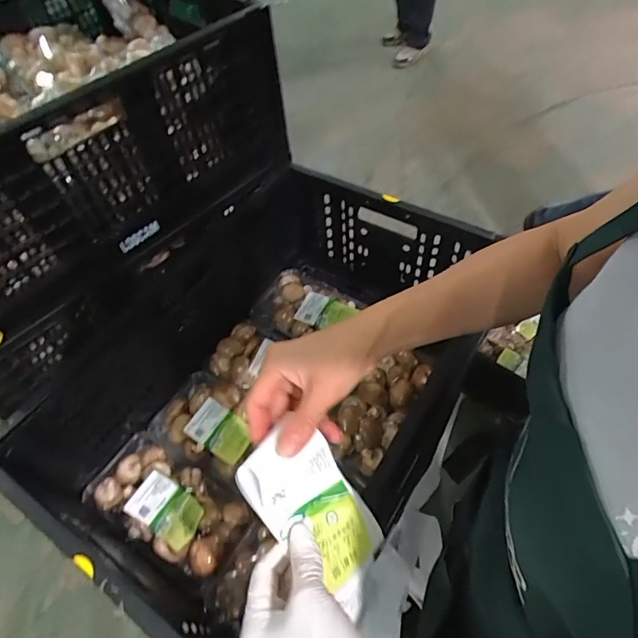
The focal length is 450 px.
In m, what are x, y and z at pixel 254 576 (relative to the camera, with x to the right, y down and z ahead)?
(-0.042, 0.170, 0.298)

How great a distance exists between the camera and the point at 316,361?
1.079 feet

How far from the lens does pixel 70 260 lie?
0.580 metres

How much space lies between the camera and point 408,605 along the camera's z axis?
102.3cm

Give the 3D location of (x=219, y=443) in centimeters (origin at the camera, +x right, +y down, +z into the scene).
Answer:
(-14.1, 17.6, 64.0)

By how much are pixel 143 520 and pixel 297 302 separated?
1.300 ft

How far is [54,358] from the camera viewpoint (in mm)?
655

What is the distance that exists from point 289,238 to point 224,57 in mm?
302

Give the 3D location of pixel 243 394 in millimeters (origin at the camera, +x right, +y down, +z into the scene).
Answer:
(-116, 115, 692)

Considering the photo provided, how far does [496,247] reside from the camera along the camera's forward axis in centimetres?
39.9

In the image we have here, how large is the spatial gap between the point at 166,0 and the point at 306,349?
2.217ft

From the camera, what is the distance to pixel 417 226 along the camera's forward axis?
25.92 inches

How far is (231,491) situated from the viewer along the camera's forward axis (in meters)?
0.623

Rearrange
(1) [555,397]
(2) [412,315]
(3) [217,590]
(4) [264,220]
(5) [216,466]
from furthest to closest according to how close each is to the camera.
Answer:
(4) [264,220], (5) [216,466], (3) [217,590], (2) [412,315], (1) [555,397]

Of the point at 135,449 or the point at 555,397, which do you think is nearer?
the point at 555,397

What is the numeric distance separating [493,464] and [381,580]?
0.746m

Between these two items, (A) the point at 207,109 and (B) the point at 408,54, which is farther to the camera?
(B) the point at 408,54

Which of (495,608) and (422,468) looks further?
(422,468)

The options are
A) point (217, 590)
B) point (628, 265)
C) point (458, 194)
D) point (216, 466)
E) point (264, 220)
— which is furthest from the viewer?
point (458, 194)

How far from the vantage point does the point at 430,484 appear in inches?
46.49

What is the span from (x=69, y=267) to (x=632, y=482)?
24.16 inches

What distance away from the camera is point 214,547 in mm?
564

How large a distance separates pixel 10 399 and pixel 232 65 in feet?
1.784
